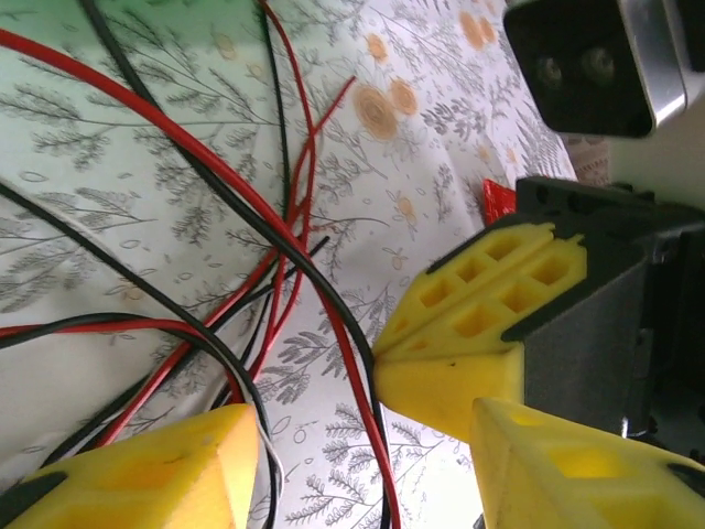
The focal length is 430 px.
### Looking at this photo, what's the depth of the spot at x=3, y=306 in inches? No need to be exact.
About 5 inches

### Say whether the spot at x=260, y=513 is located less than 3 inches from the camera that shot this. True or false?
False

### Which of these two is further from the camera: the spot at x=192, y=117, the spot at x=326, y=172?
The spot at x=326, y=172

